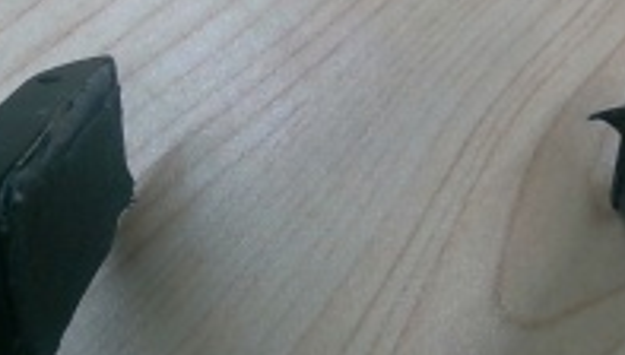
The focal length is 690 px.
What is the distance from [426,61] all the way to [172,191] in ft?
0.150

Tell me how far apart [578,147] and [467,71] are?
0.021m

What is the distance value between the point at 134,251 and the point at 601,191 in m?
0.071

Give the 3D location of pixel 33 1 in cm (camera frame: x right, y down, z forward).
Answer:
(-4.9, -3.1, 11.9)

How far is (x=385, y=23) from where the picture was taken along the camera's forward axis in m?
0.114

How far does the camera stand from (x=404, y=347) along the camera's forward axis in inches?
3.91

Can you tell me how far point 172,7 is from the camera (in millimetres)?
117

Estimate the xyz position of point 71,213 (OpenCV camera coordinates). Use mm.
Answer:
(-26, 4, 76)

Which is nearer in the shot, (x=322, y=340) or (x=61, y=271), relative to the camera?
(x=61, y=271)

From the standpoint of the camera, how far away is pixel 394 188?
0.348ft

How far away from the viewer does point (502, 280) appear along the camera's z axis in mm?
101

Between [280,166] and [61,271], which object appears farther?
[280,166]

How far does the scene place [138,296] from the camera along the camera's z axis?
0.339 ft

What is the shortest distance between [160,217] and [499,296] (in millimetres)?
52

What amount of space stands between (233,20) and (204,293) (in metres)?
0.046

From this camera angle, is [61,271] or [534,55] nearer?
[61,271]

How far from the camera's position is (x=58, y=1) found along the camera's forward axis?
0.119m

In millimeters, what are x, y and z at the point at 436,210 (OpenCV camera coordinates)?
(19, 5, 105)

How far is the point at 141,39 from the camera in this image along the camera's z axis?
0.116 meters

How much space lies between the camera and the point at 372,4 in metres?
0.116
